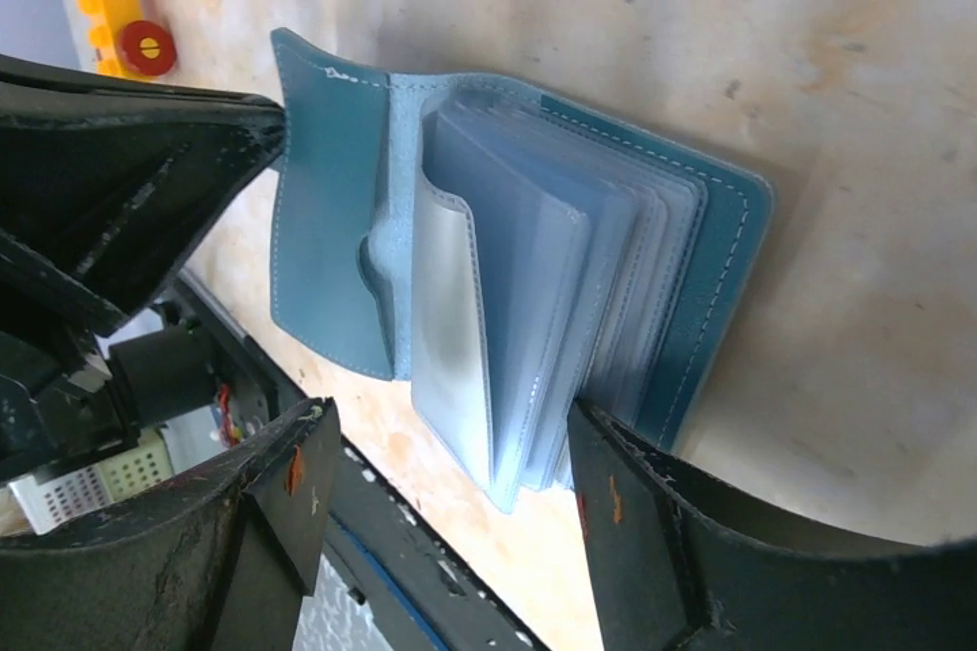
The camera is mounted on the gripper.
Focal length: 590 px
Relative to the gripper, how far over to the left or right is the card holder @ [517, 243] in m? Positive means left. -0.015
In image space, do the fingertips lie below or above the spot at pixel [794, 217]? below
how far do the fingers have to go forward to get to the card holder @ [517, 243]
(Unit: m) 0.011
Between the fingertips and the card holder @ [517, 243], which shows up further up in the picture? the card holder @ [517, 243]
